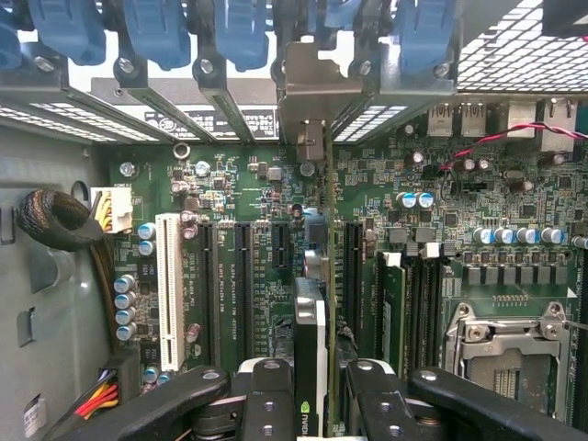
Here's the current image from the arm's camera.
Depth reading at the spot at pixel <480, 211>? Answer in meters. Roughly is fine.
0.21m, roughly.
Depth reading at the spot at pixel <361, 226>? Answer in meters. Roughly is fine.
0.20m, roughly.
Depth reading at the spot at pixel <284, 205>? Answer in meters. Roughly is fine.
0.21m, roughly.
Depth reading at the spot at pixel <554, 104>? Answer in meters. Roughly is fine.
0.17m, roughly.
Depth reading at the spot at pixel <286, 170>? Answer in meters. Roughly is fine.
0.20m, roughly.
